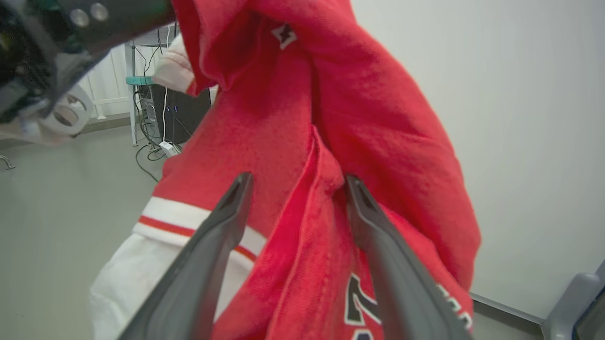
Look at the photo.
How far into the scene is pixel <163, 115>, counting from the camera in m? about 1.615 m
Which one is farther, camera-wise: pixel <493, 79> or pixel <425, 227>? pixel <493, 79>
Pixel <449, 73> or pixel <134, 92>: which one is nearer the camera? pixel <449, 73>
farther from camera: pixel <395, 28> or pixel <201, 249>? pixel <395, 28>
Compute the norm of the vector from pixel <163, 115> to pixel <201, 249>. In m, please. about 1.848 m
